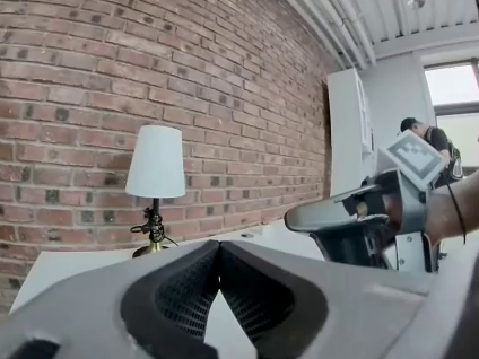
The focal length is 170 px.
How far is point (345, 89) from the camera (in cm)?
122.5
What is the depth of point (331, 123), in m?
1.31
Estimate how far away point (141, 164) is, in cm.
38.3
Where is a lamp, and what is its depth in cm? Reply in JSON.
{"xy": [156, 176], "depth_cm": 38.4}
